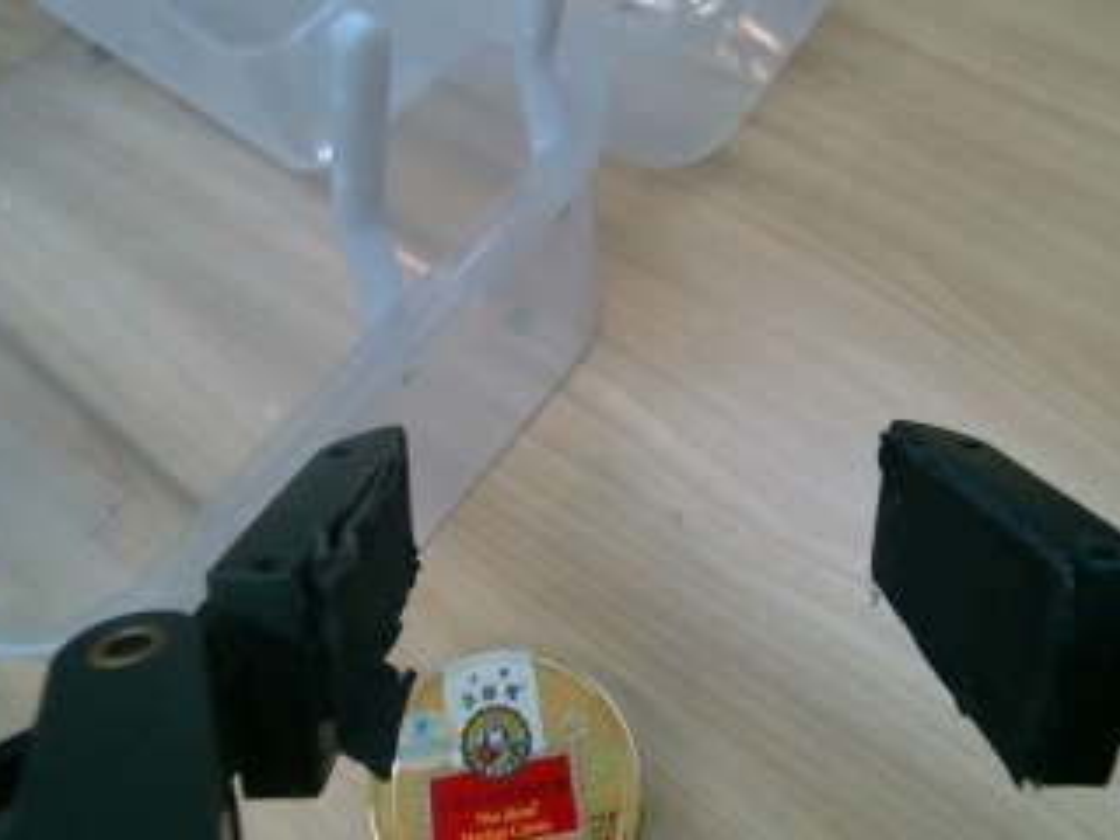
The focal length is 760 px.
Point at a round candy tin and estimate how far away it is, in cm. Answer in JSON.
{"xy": [519, 761], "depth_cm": 19.1}
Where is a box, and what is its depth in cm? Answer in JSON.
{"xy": [106, 362], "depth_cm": 27.5}
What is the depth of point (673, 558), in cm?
23.6
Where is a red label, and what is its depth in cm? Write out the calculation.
Location: (519, 806)
Endpoints: (432, 805), (575, 794)
Apparent size = sqrt((575 - 432)^2 + (805 - 794)^2) = 143 px
Actual size ≈ 3.6 cm
Depth = focal length * actual size / apparent size = 760 * 3.6 / 143 = 19.1 cm
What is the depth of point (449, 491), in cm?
23.6
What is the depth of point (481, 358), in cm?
20.4
